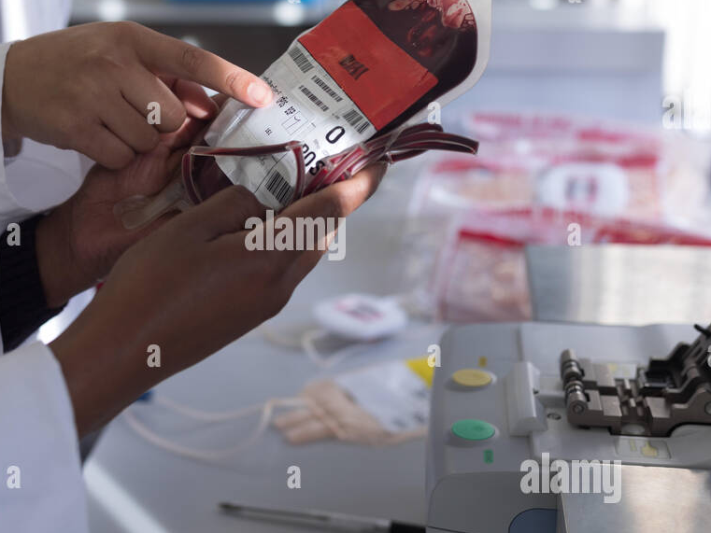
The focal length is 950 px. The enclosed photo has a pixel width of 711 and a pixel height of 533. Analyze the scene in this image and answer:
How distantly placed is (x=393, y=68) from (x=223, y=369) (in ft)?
2.04

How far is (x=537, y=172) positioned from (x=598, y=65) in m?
0.65

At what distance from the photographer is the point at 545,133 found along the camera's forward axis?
1.94 meters

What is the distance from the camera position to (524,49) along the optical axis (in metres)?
2.27

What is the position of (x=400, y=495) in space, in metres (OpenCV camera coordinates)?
(0.05, 0.24, 1.00)

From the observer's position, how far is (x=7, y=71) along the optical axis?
836 mm

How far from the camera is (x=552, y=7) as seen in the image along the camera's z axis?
2.64 meters

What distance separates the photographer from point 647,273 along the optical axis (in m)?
1.05

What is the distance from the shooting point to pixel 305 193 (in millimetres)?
759

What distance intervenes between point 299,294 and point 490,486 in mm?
816

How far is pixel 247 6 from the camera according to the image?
313cm

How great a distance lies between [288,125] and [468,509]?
322 mm

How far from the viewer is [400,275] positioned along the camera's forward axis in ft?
4.97

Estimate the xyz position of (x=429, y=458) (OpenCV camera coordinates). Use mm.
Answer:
(60, 158, 782)

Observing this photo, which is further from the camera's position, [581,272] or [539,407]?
[581,272]

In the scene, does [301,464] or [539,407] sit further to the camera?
[301,464]

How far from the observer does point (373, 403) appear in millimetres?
1151

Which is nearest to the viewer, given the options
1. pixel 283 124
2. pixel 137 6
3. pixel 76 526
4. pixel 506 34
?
pixel 76 526

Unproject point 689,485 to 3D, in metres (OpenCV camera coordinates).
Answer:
(0.23, 0.15, 0.66)

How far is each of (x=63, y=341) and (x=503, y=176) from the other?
4.09 ft

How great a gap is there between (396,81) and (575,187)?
96 centimetres

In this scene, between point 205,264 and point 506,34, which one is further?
point 506,34

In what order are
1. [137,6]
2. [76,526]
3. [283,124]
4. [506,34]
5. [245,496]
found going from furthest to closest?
[137,6] → [506,34] → [245,496] → [283,124] → [76,526]
